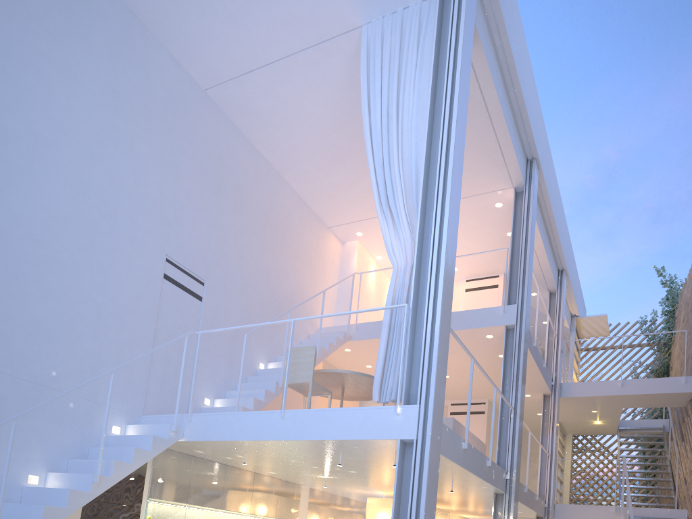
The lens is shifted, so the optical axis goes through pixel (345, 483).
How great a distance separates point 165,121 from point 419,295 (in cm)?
220

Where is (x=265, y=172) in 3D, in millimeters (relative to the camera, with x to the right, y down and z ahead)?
(-643, -2492, 4463)

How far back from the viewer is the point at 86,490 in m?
2.75

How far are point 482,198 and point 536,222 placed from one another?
604 mm

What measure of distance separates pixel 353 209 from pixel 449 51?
2282 mm

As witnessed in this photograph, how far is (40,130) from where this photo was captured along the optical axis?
9.31 ft

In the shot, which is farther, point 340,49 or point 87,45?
point 340,49

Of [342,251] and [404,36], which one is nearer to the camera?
[404,36]

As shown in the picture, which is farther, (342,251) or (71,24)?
(342,251)

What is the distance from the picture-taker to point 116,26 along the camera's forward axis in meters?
3.21

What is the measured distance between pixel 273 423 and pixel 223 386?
1.31 metres

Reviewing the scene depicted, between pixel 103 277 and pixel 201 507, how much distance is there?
159 centimetres

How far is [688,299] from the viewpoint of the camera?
6238 millimetres

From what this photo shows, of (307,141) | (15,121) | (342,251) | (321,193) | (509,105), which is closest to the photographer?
(15,121)

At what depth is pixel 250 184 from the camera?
430 centimetres

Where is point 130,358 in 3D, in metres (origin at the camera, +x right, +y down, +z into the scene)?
(-1.30, -0.75, 3.37)

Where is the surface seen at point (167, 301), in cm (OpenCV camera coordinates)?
(-116, -118, 362)

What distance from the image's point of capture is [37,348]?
2855 millimetres

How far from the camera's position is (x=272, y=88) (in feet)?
12.4

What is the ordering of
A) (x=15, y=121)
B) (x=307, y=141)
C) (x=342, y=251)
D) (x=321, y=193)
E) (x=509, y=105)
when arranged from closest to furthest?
(x=15, y=121), (x=509, y=105), (x=307, y=141), (x=321, y=193), (x=342, y=251)

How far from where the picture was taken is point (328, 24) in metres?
3.27

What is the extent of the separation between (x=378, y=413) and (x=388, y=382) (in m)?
0.22

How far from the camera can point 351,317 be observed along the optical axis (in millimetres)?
5431
